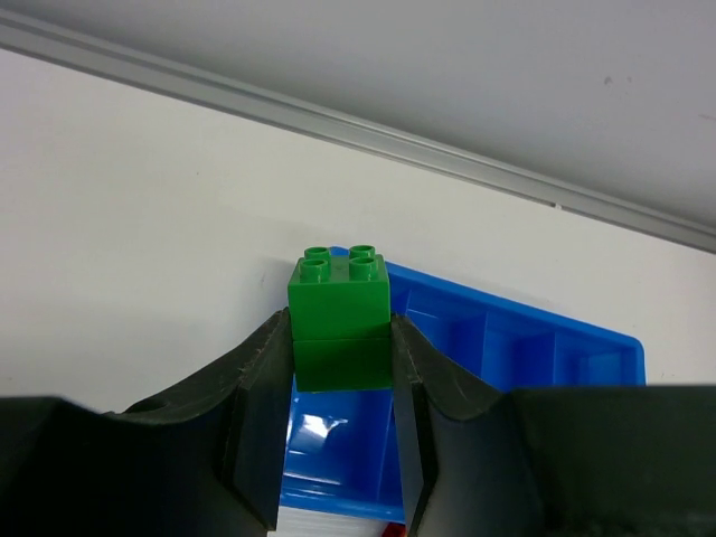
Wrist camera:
closest to lens, the spot at column 53, row 122 or the spot at column 326, row 299: The spot at column 326, row 299.
the spot at column 15, row 200 depth: 0.378 m.
straight-line distance the spot at column 53, row 122 to the spot at column 326, row 299: 0.417 m.
measured depth of the spot at column 539, row 238: 0.555 m.
distance camera to the spot at column 218, row 209: 0.434 m.
sensor-to-spot at column 60, row 238 distance: 0.381 m.
the spot at column 84, row 208 camera depth: 0.394 m.
